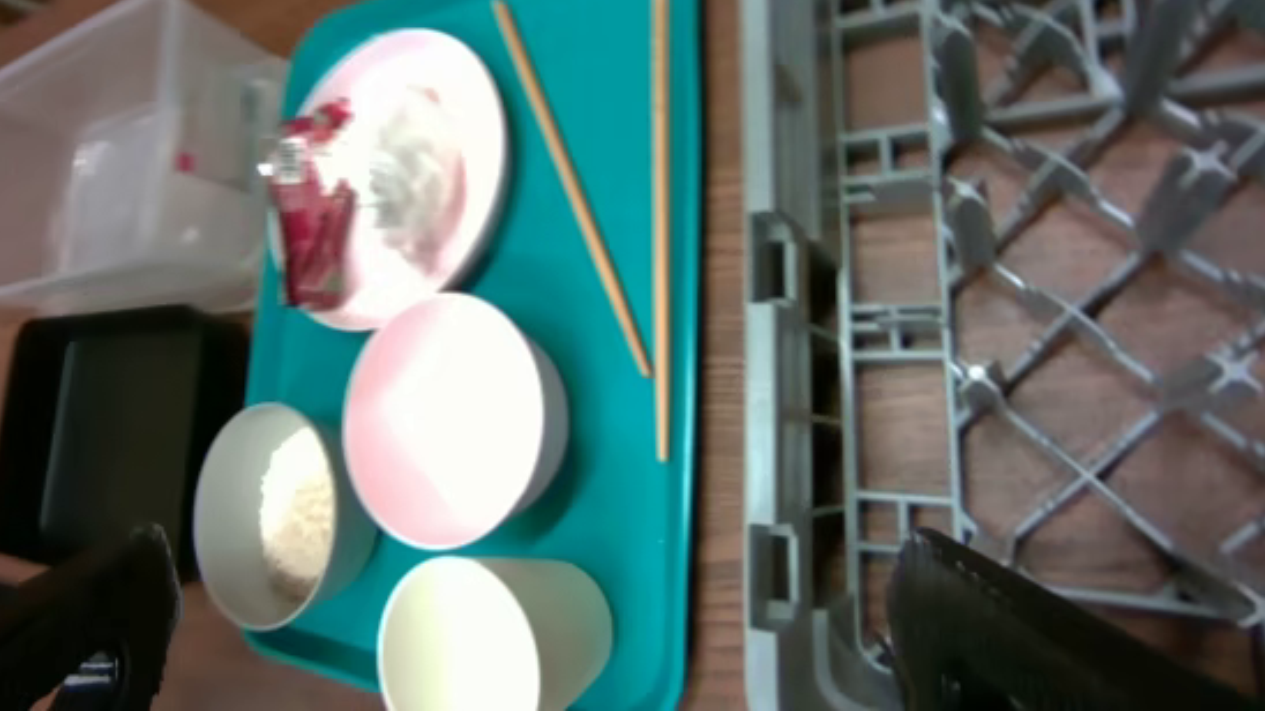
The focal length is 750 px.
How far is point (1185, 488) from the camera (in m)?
0.243
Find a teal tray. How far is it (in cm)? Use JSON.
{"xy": [610, 518], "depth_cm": 34.9}
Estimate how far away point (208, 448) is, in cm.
47.9
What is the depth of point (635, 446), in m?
0.349
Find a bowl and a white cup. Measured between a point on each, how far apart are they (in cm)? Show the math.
Bowl: at (455, 395), depth ~ 39.7 cm
White cup: at (497, 622), depth ~ 28.7 cm
Gap in the image plane ~ 7.7 cm
Depth gap = 39.7 - 28.7 = 11.0 cm
Total distance = sqrt(gap in the image plane**2 + depth gap**2) = sqrt(7.7**2 + 11.0**2) = 13.4 cm
